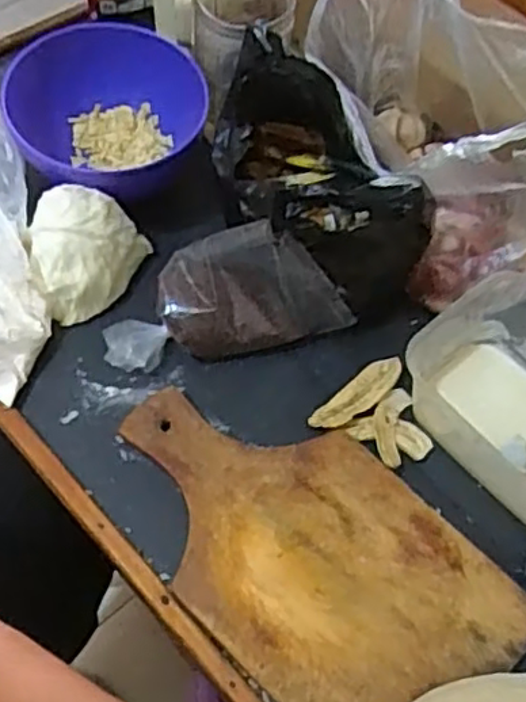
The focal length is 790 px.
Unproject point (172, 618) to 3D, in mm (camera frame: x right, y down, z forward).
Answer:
(-58, 173, 490)

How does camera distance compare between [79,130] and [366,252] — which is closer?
[366,252]

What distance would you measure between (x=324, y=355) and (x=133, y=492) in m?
0.176

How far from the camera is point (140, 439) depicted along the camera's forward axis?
54.3cm

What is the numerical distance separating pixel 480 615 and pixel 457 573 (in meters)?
0.030

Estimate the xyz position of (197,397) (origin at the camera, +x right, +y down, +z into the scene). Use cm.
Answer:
(-4.9, 3.6, 58.1)

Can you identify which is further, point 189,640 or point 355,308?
point 355,308

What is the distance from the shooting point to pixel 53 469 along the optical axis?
20.86 inches

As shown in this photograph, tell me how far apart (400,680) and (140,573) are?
0.589 ft

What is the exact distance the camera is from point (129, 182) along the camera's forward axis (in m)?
0.591

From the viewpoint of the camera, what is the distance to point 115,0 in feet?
2.465

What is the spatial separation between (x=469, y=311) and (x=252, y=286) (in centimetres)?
15.2

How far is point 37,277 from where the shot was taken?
0.576 meters

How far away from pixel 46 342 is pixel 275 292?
0.171 meters

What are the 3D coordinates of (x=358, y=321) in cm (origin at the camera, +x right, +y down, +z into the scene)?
(7.1, -2.0, 59.3)

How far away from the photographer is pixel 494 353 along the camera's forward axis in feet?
1.915

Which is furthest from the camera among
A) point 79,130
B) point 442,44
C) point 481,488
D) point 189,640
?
point 79,130

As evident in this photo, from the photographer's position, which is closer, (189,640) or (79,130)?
(189,640)

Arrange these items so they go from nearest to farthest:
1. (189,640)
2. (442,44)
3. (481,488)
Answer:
1. (189,640)
2. (481,488)
3. (442,44)

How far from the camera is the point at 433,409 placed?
0.544 metres

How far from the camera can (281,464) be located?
537 millimetres

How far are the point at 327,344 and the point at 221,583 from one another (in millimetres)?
201

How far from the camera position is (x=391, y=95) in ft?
2.123
